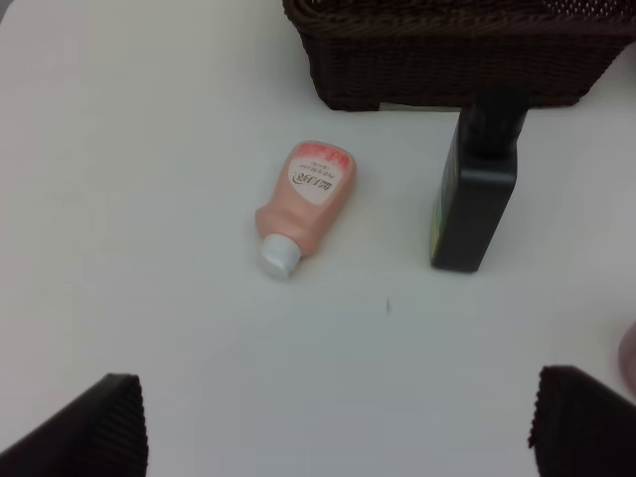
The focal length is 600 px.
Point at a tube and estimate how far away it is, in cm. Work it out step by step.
Pixel: (303, 205)
Endpoints: (272, 193), (331, 226)
Apparent span = sqrt((331 - 272)**2 + (226 - 193)**2) = 68 px
True span ~ 4.9 cm
Distance = focal length * true span / apparent span = 600 * 4.9 / 68 = 43.2 cm
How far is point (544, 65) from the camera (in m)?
0.488
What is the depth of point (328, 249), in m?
0.443
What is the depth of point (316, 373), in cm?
38.7
